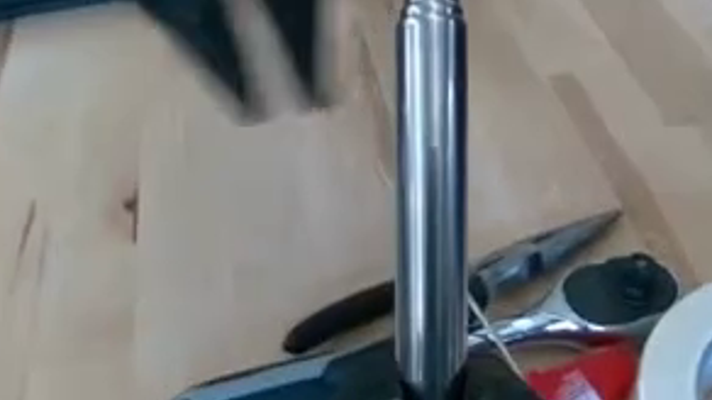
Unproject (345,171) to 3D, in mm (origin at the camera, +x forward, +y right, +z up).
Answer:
(390, -6, 13)

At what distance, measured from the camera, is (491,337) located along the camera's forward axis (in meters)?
0.29

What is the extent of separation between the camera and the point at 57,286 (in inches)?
13.75

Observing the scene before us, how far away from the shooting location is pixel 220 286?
0.34m

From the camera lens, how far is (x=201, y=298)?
0.34 metres

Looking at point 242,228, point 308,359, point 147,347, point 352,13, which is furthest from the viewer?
point 352,13

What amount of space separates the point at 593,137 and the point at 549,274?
95mm

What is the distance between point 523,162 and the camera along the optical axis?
384 mm

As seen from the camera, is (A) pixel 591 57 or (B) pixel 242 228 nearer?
(B) pixel 242 228

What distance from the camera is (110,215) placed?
38.1cm

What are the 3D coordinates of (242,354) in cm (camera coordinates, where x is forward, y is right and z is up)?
(31.3, -4.6, -6.2)

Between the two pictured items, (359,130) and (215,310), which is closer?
(215,310)

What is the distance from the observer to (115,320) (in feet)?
1.09

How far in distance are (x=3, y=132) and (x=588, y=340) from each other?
0.33m

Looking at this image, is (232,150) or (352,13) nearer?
(232,150)

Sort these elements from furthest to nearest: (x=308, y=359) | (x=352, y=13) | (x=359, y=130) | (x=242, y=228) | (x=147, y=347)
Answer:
(x=352, y=13) > (x=359, y=130) > (x=242, y=228) > (x=147, y=347) > (x=308, y=359)

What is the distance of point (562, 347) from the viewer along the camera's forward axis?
0.981ft

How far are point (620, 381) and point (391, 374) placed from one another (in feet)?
0.67

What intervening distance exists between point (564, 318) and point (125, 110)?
27.0cm

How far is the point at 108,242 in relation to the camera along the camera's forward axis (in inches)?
14.48

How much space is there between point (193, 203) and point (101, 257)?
5.0 cm

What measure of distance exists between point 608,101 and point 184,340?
0.804ft

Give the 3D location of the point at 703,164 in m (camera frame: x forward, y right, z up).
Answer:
(0.371, 0.161, 0.016)
